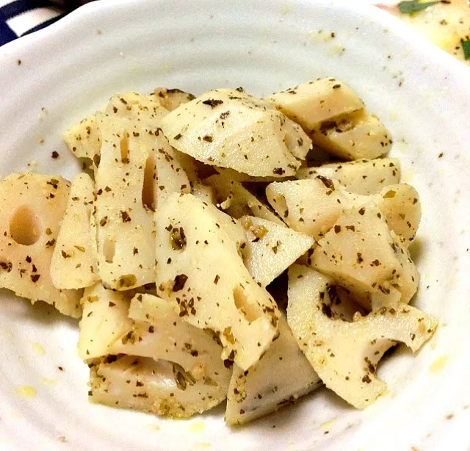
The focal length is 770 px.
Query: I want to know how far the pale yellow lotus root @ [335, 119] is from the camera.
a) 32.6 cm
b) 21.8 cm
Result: b)
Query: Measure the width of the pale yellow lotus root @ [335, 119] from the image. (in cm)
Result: 1.8 cm
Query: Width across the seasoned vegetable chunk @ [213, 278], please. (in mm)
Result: 19 mm
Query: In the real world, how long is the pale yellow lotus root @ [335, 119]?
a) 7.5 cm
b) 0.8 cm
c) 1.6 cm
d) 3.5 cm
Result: d)
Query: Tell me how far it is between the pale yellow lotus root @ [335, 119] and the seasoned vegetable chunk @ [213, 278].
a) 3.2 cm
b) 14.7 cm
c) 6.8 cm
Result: c)
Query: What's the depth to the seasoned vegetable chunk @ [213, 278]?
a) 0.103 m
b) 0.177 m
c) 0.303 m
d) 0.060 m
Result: b)
